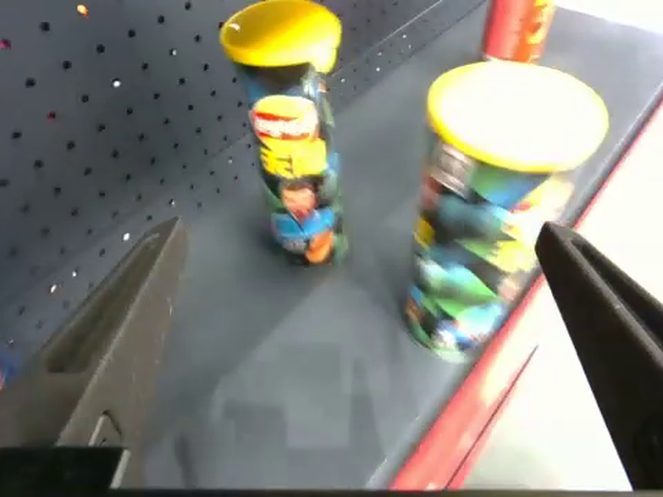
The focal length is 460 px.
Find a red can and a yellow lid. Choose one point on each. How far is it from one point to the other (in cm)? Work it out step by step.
Red can: at (517, 40), depth: about 49.7 cm
Yellow lid: at (514, 111), depth: about 20.5 cm
Difference in the image plane: about 20.8 cm
Depth difference = 49.7 - 20.5 = 29.2 cm
Total distance = sqrt(difference in the image plane^2 + depth difference^2) = sqrt(20.8^2 + 29.2^2) = 35.9 cm
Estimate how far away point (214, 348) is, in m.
0.36
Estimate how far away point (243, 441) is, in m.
0.31
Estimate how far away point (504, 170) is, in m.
0.20
